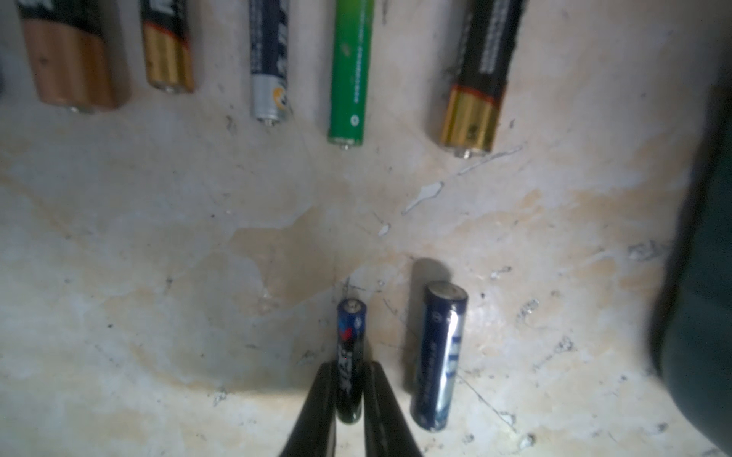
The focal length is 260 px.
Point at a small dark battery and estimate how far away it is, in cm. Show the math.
Position in the image: (352, 308)
Edges: (350, 423), (352, 298)
Size in pixels = sqrt((352 - 350)^2 + (423 - 298)^2) = 125 px
Actual size ≈ 4.3 cm
Distance = focal length * actual size / size in pixels = 260 * 4.3 / 125 = 8.9 cm
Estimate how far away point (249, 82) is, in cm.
7.3
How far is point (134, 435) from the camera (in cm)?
10.2
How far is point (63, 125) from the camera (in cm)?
7.5
